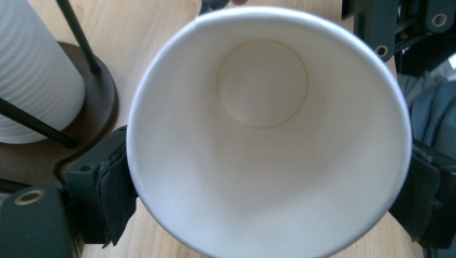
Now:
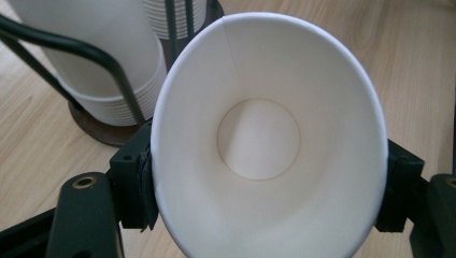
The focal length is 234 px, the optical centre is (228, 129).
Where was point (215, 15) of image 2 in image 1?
[99, 82]
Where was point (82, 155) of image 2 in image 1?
out of view
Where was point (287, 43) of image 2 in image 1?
out of view
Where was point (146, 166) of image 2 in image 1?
on the gripper
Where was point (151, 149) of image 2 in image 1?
on the gripper
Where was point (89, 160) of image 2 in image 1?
out of view
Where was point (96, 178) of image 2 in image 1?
on the gripper
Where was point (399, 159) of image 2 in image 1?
on the gripper
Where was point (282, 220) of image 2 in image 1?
out of view
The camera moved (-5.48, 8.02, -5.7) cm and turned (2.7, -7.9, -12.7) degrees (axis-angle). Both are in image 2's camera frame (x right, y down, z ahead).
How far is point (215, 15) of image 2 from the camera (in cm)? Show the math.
Match in image 1: (99, 82)
Lens distortion: small
With the camera's turn undone = (99, 82) rotated by (-2.7, 7.9, 12.7) degrees = (150, 74)
Disparity in x = 150 − 215 = -65 px
Pixels from centre = 150 − 228 = -78 px
Depth = (focal length × move right − pixels from centre × move ahead) / disparity = (234 × (-5.48) − (-78) × (-5.7)) / (-65) = (-1282.32 − 444.6) / (-65) = -1726.92 / (-65) = 26.6 cm
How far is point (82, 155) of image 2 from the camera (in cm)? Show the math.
Match in image 1: out of view, so can't triangulate
Estimated depth ≈ 20.1 cm
